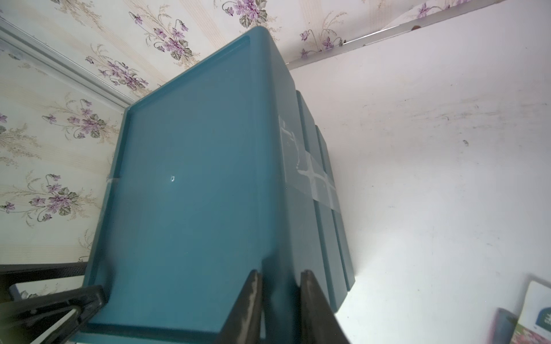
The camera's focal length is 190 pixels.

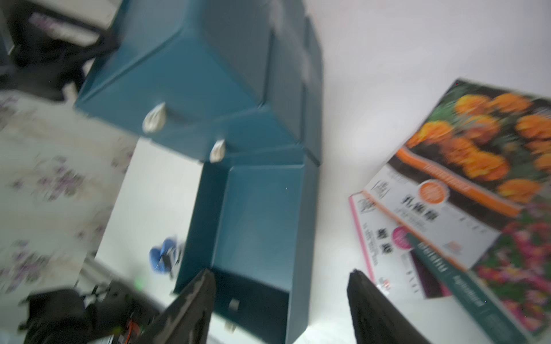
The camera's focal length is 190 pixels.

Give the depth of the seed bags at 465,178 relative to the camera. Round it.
20 cm.
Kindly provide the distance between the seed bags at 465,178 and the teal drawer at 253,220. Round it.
27 cm.
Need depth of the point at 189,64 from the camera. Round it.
14 cm.
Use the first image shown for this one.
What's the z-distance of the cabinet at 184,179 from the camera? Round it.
16 cm.
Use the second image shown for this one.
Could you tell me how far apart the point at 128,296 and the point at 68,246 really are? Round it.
33 cm.
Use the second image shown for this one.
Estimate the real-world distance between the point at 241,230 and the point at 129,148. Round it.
61 cm.
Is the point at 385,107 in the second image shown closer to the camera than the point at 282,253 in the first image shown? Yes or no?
No.
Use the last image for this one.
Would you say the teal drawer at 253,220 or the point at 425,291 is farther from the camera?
The teal drawer at 253,220.
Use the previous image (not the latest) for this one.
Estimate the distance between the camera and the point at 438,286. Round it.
23 cm.
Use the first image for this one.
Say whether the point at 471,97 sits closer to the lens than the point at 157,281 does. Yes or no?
No.
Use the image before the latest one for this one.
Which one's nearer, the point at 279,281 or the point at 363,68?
The point at 279,281.
